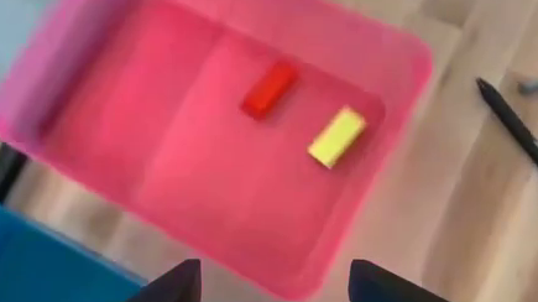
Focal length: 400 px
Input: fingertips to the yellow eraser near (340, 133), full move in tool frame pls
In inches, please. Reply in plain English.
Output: Shift 2 inches right, 0 inches up and 8 inches forward.
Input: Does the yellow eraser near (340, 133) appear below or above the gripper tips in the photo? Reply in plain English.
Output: In the photo, the yellow eraser near (340, 133) is above the gripper tips.
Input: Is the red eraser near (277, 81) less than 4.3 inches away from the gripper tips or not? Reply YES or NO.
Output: NO
